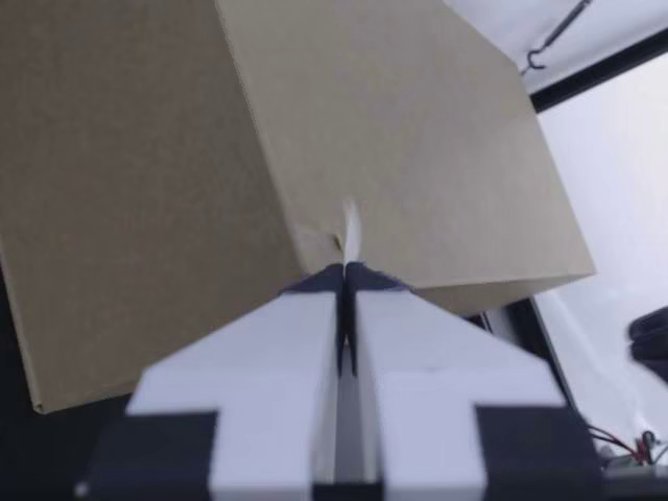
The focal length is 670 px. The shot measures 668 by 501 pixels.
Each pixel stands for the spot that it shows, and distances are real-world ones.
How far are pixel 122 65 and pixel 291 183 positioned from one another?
0.079 m

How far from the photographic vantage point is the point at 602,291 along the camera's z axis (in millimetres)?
760

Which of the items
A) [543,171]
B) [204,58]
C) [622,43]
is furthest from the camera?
[622,43]

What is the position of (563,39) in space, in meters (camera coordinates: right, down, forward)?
(0.193, -0.193, 0.616)

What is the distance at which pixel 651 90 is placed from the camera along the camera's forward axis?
66.3cm

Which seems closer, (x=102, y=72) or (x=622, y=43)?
(x=102, y=72)

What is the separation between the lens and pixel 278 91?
0.199 meters

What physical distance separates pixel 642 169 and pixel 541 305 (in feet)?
0.640

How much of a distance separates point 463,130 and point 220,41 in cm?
17.5

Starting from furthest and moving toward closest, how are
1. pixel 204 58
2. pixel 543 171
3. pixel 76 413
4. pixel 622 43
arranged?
pixel 622 43, pixel 543 171, pixel 76 413, pixel 204 58

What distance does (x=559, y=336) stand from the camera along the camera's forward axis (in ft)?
2.626

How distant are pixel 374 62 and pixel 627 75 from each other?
1.599 feet

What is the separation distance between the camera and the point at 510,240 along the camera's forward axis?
13.32 inches

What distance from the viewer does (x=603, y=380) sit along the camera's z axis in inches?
32.51

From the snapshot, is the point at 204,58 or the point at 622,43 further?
the point at 622,43

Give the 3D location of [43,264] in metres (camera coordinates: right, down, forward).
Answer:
(-0.112, 0.006, 0.239)

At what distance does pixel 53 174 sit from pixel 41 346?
0.061 meters

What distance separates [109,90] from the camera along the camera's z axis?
0.726 feet

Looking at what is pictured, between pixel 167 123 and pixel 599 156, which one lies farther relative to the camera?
pixel 599 156

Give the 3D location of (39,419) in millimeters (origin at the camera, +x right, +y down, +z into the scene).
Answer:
(-110, 60, 231)

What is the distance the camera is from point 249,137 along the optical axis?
188mm

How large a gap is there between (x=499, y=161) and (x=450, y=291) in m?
0.136

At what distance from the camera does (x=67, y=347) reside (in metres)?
0.230
